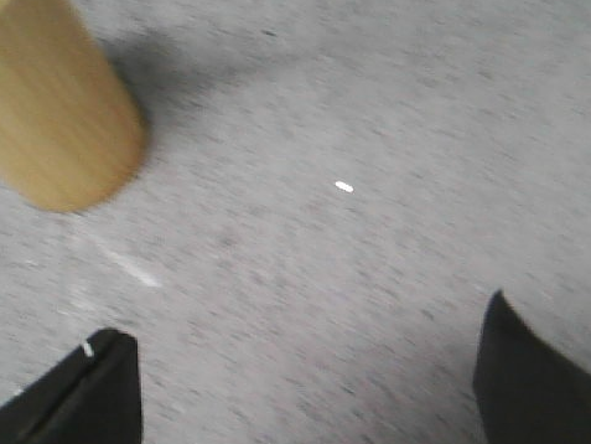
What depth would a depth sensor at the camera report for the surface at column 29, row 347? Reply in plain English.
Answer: About 305 mm.
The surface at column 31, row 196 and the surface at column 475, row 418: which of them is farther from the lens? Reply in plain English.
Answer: The farther one is the surface at column 31, row 196.
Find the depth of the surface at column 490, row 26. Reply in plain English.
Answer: I'd estimate 352 mm.
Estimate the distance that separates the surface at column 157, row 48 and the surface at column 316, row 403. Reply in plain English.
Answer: Approximately 233 mm.
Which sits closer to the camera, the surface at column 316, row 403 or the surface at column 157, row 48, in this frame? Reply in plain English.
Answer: The surface at column 316, row 403 is closer to the camera.
